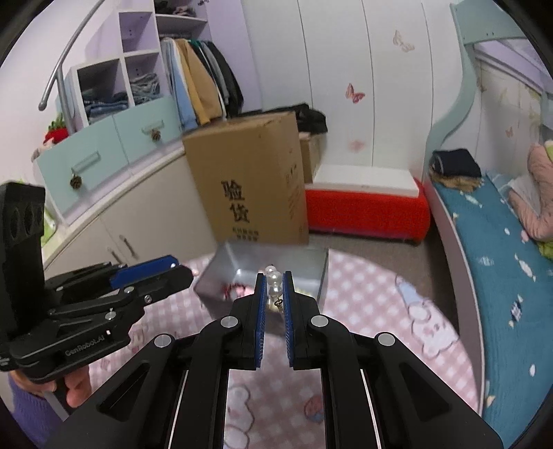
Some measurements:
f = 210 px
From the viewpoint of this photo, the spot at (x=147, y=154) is 81.1 cm away.
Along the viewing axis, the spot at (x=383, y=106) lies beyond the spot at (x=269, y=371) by 83.4 cm.
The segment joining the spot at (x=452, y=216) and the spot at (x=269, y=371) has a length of 104.1 cm.
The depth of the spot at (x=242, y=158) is 79.8 cm.
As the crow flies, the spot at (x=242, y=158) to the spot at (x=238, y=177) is 9.7 cm.
